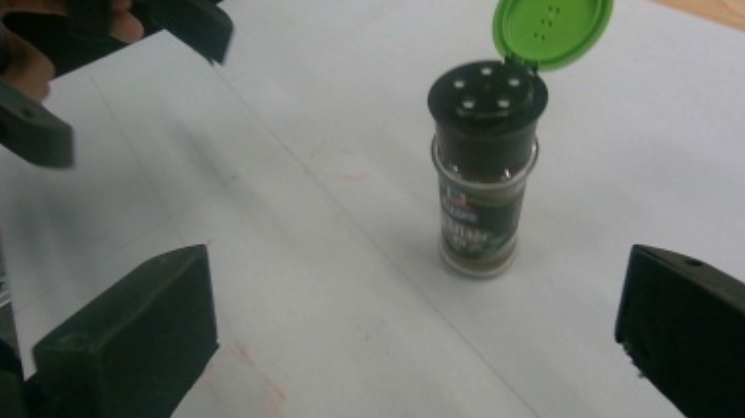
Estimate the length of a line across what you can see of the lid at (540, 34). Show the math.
Real size ~ 3.7 cm
Opposite edges: (493, 34), (600, 34)
Apparent size = 600 - 493 = 107 px
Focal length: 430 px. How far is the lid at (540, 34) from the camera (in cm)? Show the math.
Depth = focal length * real size / apparent size = 430 * 3.7 / 107 = 14.9 cm
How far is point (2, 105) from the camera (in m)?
0.139
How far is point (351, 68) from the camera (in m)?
0.344
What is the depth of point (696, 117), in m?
0.261
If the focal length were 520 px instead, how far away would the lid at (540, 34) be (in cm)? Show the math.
Depth = focal length * real size / apparent size = 520 * 3.7 / 107 = 18.0 cm
